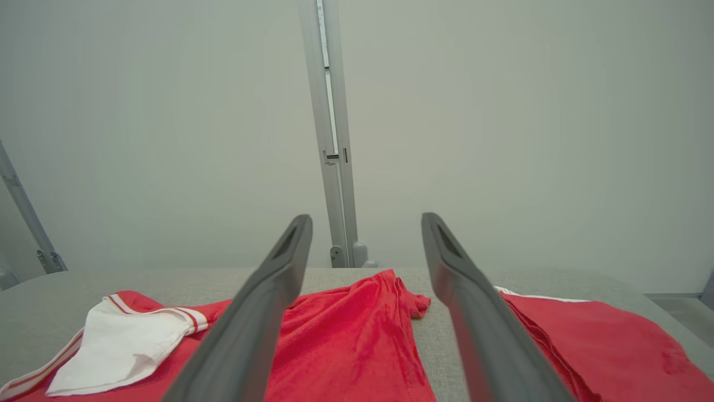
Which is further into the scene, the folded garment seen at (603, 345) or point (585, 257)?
point (585, 257)

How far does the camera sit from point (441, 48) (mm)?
476 mm

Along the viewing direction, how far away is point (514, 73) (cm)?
47.0 cm

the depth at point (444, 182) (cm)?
55.9 cm

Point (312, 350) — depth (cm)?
27.4 cm

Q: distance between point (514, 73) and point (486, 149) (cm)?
13.7 cm

